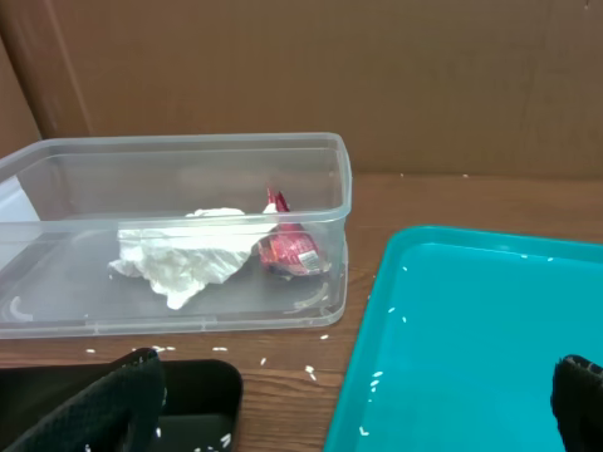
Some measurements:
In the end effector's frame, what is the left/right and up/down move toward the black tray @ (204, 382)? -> 0.10 metres to the left / 0.13 metres down.
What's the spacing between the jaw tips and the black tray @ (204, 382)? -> About 0.19 metres.
